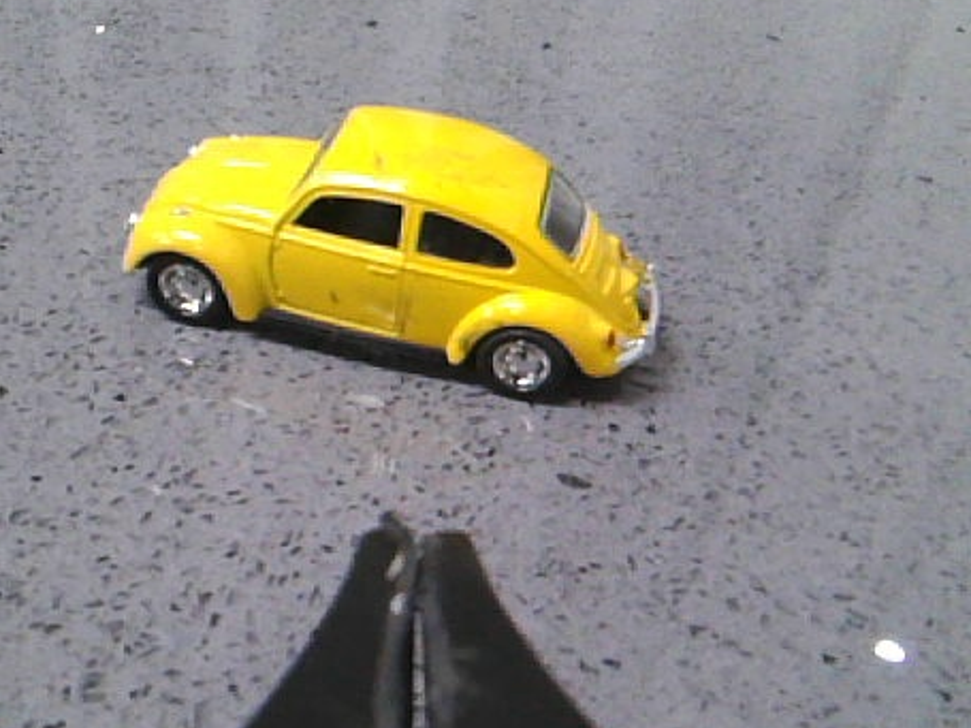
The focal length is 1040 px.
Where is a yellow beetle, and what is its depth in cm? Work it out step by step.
Pixel: (423, 229)
Edge pixels: (158, 184), (658, 295)
Size in the image = sqrt((658 - 158)^2 + (295 - 184)^2) = 512 px
Physical size ≈ 10.6 cm
Depth = focal length * physical size / size in the image = 1040 * 10.6 / 512 = 21.5 cm
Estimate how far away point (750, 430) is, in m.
0.21
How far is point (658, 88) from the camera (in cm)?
33.9
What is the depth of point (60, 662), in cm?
15.2
